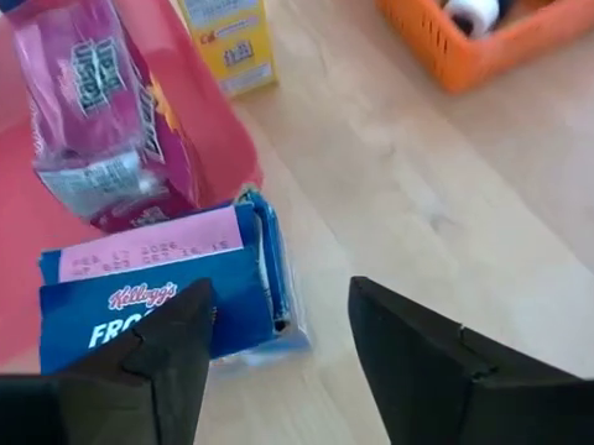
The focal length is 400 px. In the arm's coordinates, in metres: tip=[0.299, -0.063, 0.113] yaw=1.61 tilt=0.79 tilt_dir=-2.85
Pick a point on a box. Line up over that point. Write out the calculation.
Box: pixel (105, 307)
Where the gripper would land: (279, 293)
Gap right in the picture ≈ -0.045 m
Gap up in the picture ≈ -0.004 m
Picture right, in the arm's axes = (cos(yaw), sin(yaw)) = (cos(1.61), sin(1.61)) = (-0.039, 0.999)
Picture up, in the arm's axes = (-sin(yaw), cos(yaw)) = (-0.999, -0.039)
Move = gap right × picture right + gap up × picture up = -0.045 × (-0.039, 0.999) + (-0.004) × (-0.999, -0.039) = (0.006, -0.045) m
New position = tip + move = (0.299, -0.063) + (0.006, -0.045) = (0.305, -0.108) m
Length of the move = √(0.006² + (-0.045)²) = 0.045 m
Lined up to begin with (within 0.02 m)? 0.045 ≥ 0.02, so no
